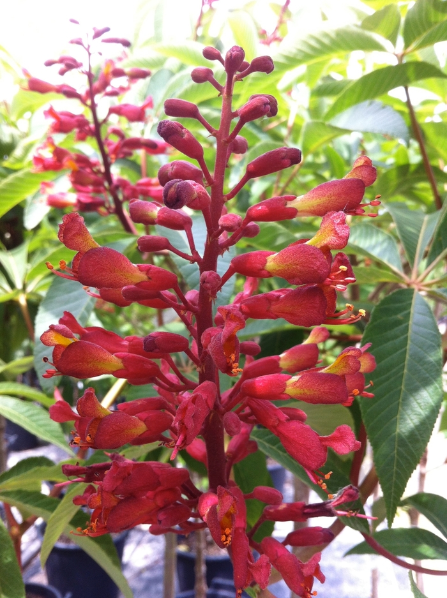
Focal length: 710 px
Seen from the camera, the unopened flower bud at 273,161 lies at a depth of 31 centimeters.
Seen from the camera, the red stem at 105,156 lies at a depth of 47 centimeters.
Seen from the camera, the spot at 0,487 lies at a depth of 39 centimeters.
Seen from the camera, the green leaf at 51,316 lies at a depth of 41 centimeters.
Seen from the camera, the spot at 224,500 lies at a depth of 30 centimeters.
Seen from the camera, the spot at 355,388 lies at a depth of 32 centimeters.
